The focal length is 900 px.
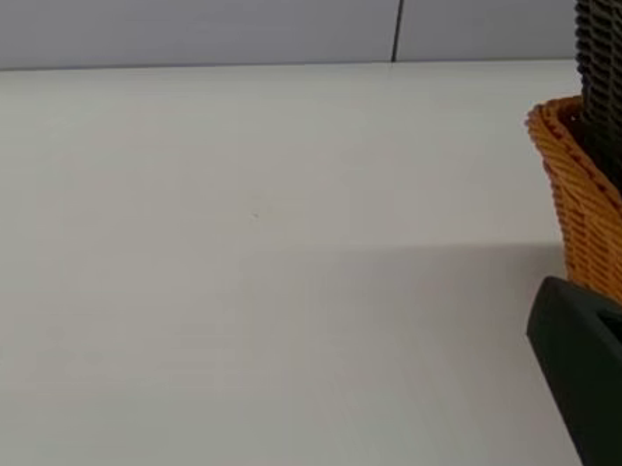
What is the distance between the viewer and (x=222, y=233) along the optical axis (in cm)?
53.7

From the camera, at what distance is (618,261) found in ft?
1.328

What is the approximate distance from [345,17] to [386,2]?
0.105ft

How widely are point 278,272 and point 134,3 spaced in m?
0.317

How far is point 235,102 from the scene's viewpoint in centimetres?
69.3

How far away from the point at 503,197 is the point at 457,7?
22.5 cm

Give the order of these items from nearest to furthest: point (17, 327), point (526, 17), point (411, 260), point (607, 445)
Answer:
1. point (607, 445)
2. point (17, 327)
3. point (411, 260)
4. point (526, 17)

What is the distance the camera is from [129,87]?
0.705 meters

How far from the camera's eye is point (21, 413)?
396 mm

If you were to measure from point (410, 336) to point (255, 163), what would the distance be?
7.67 inches

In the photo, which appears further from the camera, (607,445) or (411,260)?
(411,260)

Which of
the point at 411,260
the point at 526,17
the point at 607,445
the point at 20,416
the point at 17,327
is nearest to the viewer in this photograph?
the point at 607,445

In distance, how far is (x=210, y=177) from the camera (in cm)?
59.2

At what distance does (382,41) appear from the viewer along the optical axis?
2.504ft

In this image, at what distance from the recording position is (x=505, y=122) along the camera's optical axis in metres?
0.687

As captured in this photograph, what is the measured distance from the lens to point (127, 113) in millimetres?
667

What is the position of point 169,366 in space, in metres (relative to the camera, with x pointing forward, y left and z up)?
(0.434, 0.069, -0.065)

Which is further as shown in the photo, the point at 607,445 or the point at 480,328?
the point at 480,328

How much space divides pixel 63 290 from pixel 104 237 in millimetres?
56

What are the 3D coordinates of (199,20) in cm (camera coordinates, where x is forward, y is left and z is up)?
(73.4, 9.2, 16.7)

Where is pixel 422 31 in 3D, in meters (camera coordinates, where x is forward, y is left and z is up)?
(0.767, -0.083, 0.157)

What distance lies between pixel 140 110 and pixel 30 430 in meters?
0.336
